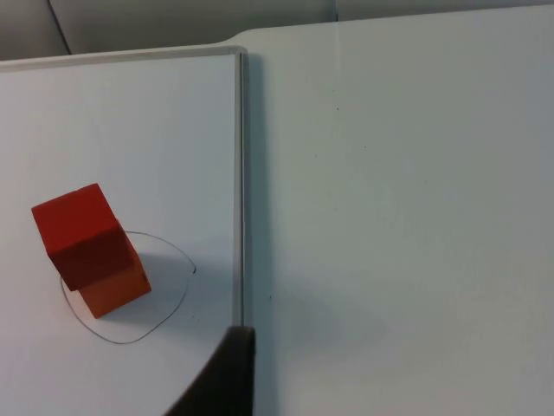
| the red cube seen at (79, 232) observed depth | 372 mm |
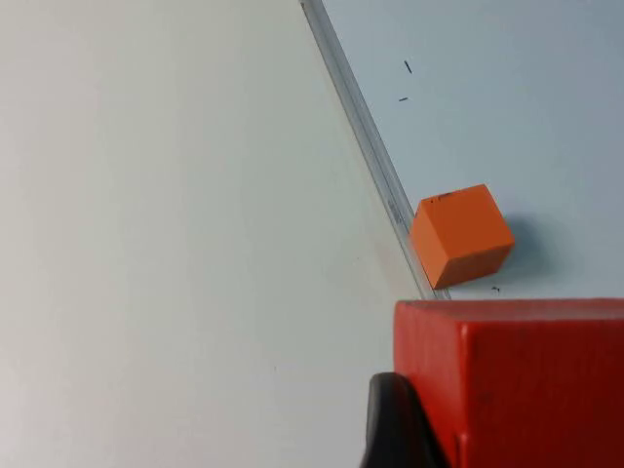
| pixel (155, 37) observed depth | 554 mm |
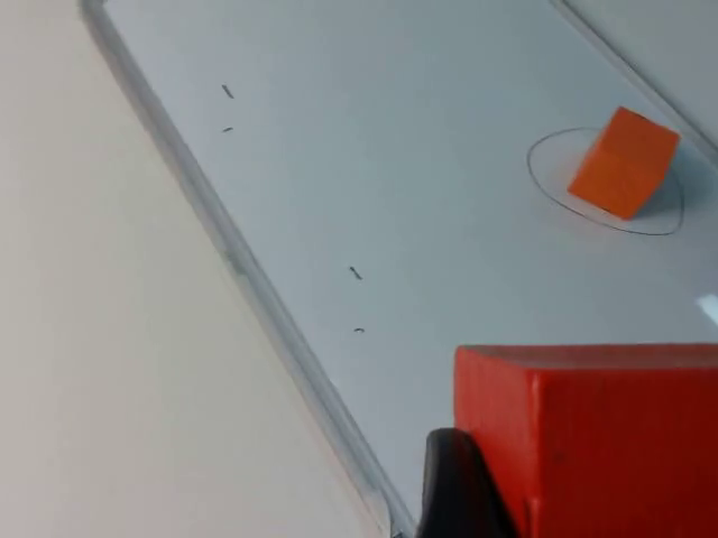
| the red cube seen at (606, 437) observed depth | 89 mm |
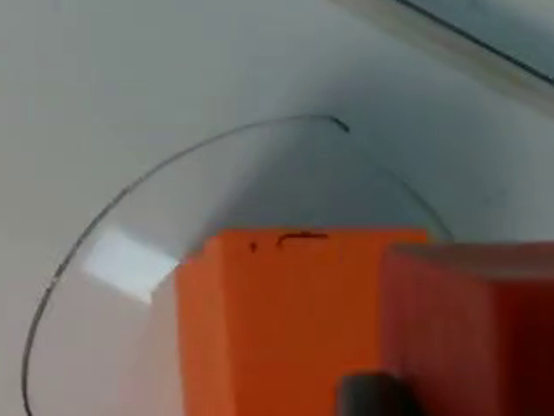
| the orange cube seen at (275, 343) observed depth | 223 mm |
